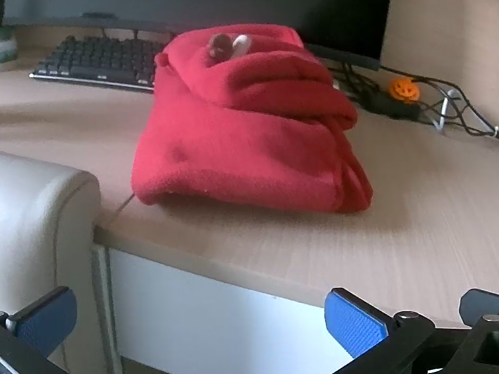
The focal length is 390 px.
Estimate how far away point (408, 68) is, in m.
0.64
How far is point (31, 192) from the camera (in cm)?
24.1
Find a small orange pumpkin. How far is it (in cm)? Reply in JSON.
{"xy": [404, 89], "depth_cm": 62.5}
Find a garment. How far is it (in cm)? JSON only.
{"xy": [251, 129], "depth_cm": 34.3}
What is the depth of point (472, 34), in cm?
56.4
